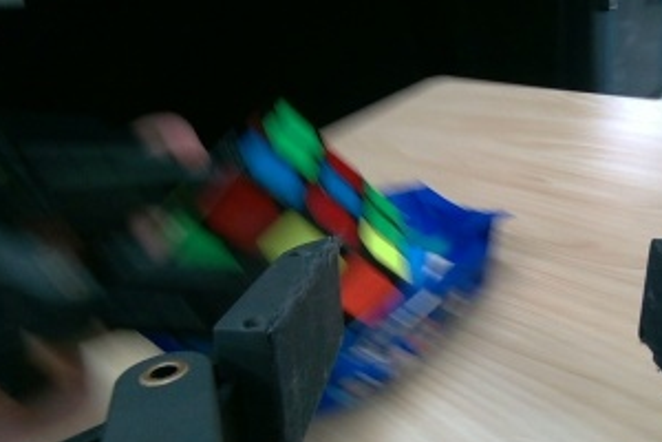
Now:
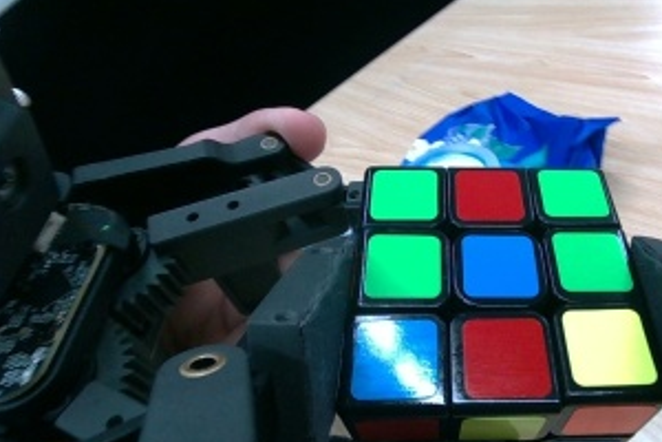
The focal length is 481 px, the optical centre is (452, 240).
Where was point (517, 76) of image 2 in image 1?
[435, 170]
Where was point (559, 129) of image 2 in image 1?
[461, 219]
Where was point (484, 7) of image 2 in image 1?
[418, 110]
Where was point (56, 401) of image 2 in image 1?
moved
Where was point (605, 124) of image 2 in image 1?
[496, 217]
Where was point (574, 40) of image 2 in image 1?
[491, 145]
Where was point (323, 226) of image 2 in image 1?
moved
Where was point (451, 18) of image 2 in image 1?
[387, 116]
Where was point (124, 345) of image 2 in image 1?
moved
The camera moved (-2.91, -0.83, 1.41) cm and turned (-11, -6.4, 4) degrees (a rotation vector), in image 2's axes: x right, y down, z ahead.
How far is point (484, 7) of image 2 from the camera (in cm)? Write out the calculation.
Match in image 1: (418, 110)
Lens distortion: small
With the camera's turn undone = (418, 110) rotated by (11, 6.4, -4) degrees = (458, 6)
Shift in x = 458 − 484 = -26 px
Pixels from centre = 458 − 452 = 6 px
Depth = (focal length × move right − pixels from centre × move ahead) / shift = (481 × (-2.91) − 6 × 1.41) / (-26) = (-1399.71 − 8.46) / (-26) = -1408.17 / (-26) = 54.2 cm
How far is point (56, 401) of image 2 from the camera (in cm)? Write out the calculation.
Match in image 1: it moved, so can't triangulate
Depth by eye ≈ 9.3 cm
